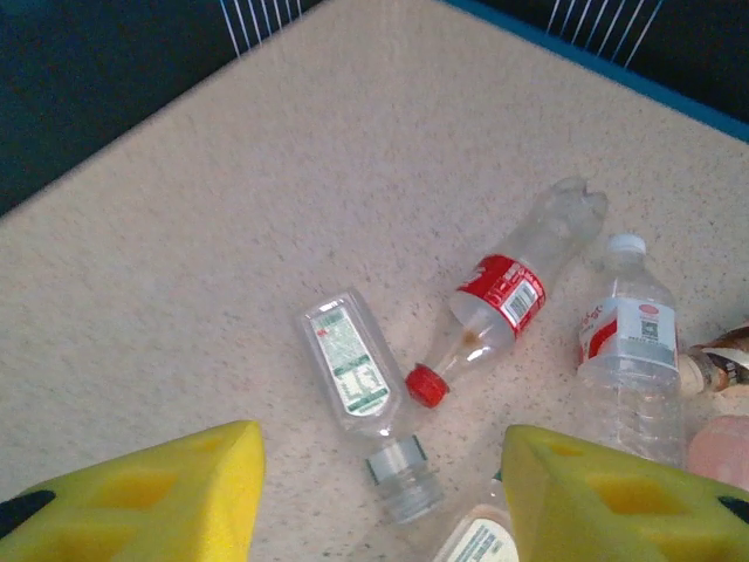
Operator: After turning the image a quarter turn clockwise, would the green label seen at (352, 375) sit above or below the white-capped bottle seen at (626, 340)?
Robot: Above
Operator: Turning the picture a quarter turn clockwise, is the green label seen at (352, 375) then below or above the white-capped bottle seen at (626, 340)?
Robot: Above
